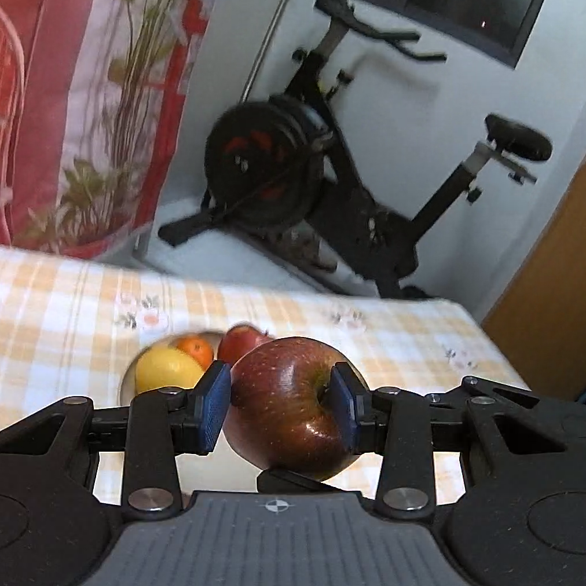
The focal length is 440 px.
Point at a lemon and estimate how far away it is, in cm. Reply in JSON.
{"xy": [159, 367], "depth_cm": 34.6}
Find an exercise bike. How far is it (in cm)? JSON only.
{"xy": [268, 150], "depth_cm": 140.4}
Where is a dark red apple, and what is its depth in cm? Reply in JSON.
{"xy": [278, 422], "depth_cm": 14.1}
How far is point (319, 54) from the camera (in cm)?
123.2
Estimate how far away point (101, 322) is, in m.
0.433
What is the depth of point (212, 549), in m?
0.051
